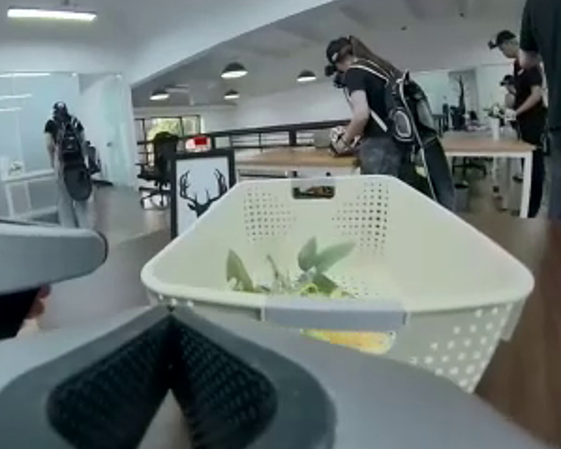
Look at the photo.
Input: The spot at pixel [87, 245] is it farther from camera than the spot at pixel [141, 49]?
a: Yes
b: No
Output: b
Input: Compute the depth of the spot at pixel [0, 329] in camera coordinates.
a: 79.2 cm
b: 10.7 cm
c: 40.6 cm
d: 20.8 cm
Output: b
Input: Please tell me the depth of the spot at pixel [203, 359] as seen from the camera.
a: 16.1 cm
b: 8.8 cm
c: 29.2 cm
d: 4.8 cm
Output: b
Input: How far apart, point to point, are the spot at pixel [87, 245] and the spot at pixel [106, 263]?
a: 129.6 cm
b: 76.1 cm
c: 221.0 cm
d: 44.6 cm
Output: d
